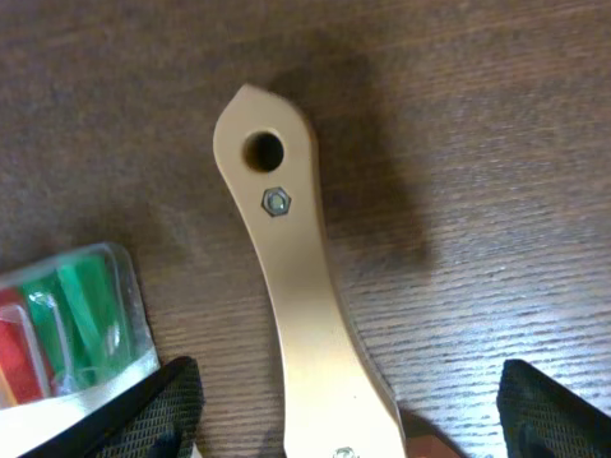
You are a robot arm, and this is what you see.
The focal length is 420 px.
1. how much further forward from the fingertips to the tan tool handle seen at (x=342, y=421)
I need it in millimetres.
Something like 10 mm.
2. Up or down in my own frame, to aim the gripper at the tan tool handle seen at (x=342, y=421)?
Move the gripper down.
